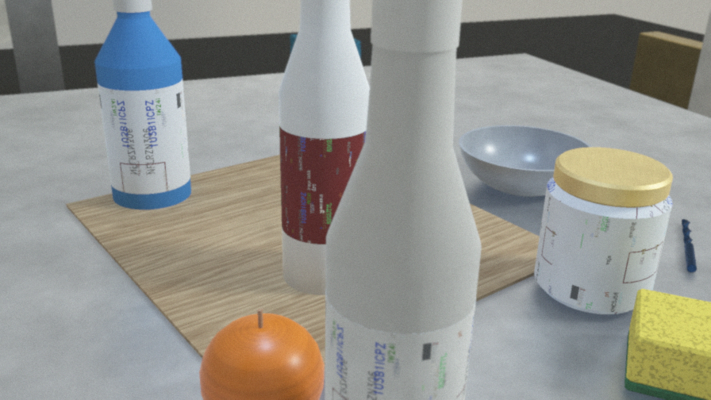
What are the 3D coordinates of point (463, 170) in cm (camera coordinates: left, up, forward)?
(-11.0, 3.1, 71.3)

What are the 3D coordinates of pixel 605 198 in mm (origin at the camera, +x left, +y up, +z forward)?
(-156, 1, 435)

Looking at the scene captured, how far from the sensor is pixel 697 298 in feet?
1.63

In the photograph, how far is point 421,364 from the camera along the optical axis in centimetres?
25.9

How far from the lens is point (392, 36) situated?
0.23 m

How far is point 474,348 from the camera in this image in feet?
1.43

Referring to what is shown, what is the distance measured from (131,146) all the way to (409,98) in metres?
0.40

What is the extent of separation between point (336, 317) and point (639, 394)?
0.23m

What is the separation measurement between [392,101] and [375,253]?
0.174ft

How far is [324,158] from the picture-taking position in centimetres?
44.2

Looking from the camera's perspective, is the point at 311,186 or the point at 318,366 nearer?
the point at 318,366

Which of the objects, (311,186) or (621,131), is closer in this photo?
(311,186)

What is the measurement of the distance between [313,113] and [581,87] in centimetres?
70.3

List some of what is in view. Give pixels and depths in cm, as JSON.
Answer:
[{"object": "bottle", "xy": [143, 111], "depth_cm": 56.9}, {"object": "bowl", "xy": [516, 154], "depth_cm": 71.8}, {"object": "jar", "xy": [602, 228], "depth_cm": 44.0}]

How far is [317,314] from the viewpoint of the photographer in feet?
1.52

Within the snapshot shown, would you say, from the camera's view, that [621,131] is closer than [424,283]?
No

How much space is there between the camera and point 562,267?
46.6 cm

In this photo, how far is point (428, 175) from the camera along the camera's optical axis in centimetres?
24.1
